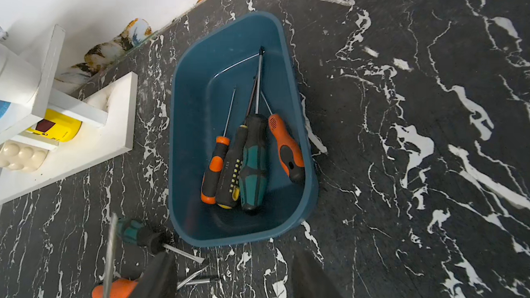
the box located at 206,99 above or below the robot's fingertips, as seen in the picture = above
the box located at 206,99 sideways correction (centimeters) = left 4.6
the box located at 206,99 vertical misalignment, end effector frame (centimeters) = down 8.5
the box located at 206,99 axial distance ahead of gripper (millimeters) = 317
